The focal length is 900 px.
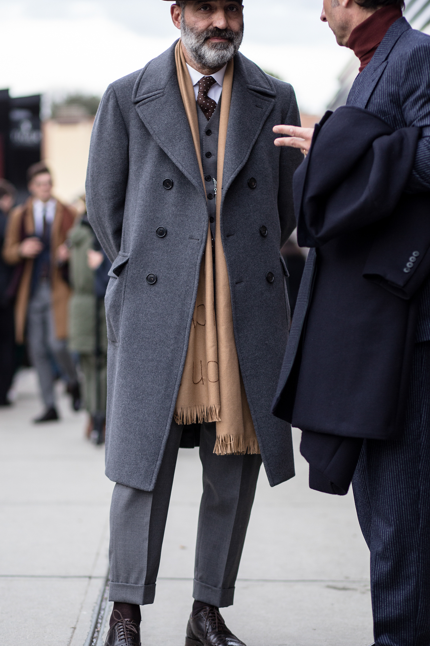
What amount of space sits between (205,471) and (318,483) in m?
0.61

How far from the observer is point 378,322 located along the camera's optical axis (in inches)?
90.6

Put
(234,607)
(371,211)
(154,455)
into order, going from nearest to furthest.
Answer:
(371,211) < (154,455) < (234,607)

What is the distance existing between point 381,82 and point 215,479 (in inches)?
52.6

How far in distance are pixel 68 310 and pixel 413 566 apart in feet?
20.1

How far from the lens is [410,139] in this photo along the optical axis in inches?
88.3

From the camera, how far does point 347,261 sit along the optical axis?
2374 mm

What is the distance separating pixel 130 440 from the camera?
2.78 meters

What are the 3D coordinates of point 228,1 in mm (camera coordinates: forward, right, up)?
(2828, 42, 1005)

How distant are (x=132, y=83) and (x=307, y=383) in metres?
1.15

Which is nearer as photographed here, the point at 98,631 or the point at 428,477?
the point at 428,477

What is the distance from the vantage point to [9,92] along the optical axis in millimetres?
11676

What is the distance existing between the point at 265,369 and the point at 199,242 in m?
0.45

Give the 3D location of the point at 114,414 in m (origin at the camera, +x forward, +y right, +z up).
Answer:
(2.85, -0.32, -0.29)

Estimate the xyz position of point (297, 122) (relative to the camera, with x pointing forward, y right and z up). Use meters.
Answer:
(3.04, 0.28, 0.67)

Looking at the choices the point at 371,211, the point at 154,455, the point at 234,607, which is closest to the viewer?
the point at 371,211

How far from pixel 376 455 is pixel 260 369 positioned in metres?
0.56

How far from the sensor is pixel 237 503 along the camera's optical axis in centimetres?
290

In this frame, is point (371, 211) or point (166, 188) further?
point (166, 188)

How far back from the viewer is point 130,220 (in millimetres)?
2862

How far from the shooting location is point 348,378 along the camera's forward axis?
92.1 inches

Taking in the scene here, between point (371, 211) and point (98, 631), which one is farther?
point (98, 631)

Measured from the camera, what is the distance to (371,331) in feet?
7.58
